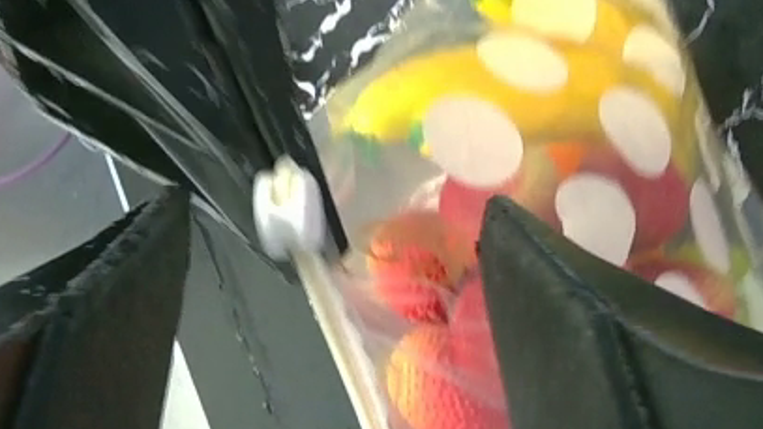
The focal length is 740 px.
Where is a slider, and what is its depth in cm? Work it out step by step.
Location: (287, 207)
Edge pixels: (279, 158), (295, 254)
Size in the image = √((295 − 279)² + (254 − 158)²) = 97 px
Physical size ≈ 2.0 cm
Distance from the camera = focal length × physical size ÷ size in the image = 740 × 2.0 ÷ 97 = 15.3 cm
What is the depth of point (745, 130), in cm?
34.5
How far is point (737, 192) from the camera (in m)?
0.338
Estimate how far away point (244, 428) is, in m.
0.485
